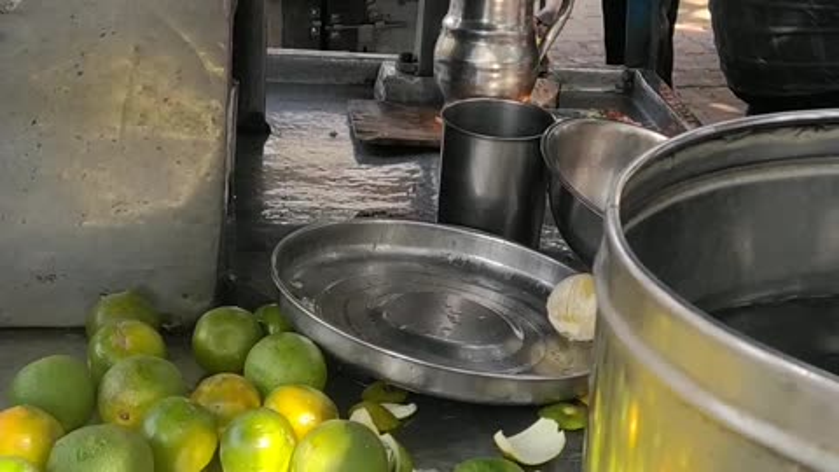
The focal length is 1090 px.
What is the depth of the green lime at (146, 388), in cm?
122.3
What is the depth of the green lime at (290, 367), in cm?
130.6
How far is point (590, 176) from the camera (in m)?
1.772
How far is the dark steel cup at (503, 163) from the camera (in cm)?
168.1
